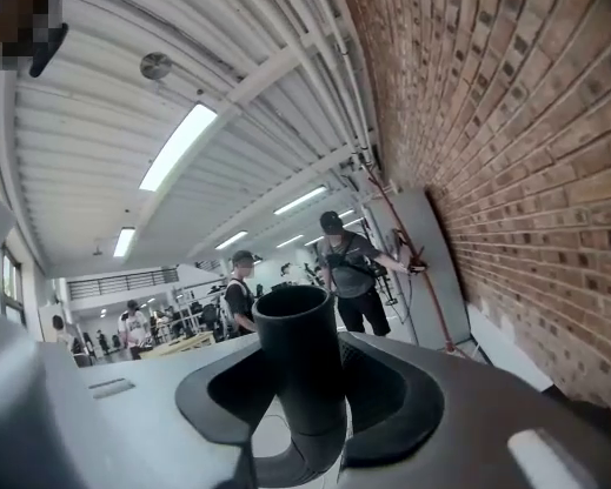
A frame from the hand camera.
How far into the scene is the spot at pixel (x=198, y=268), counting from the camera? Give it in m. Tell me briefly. Roughly 4.90 meters from the viewpoint.
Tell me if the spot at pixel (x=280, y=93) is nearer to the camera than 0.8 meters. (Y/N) N
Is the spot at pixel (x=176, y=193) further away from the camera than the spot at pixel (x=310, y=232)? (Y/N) N
